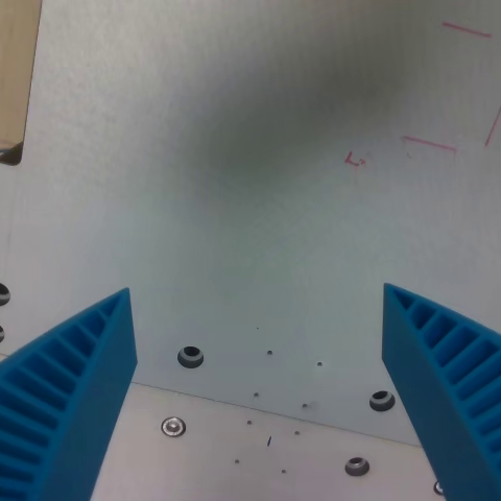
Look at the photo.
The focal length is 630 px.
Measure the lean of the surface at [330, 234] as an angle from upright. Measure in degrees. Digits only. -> 90
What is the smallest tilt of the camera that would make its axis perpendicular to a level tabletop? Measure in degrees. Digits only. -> 22
